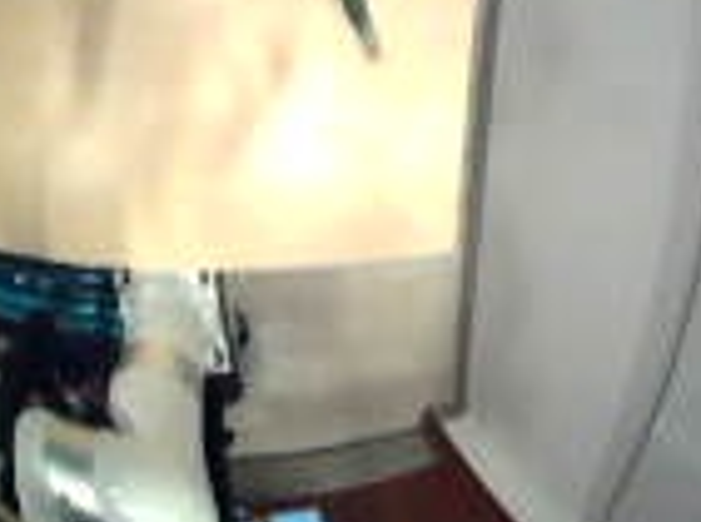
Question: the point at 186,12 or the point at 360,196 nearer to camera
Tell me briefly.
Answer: I'd say the point at 186,12.

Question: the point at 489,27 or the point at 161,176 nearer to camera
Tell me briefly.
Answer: I'd say the point at 161,176.

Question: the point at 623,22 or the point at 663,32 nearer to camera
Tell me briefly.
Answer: I'd say the point at 663,32.

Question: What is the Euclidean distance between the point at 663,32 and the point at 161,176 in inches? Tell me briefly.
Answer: approx 34.2 in

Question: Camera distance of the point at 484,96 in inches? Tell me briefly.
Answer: I'd estimate 43.5 in.

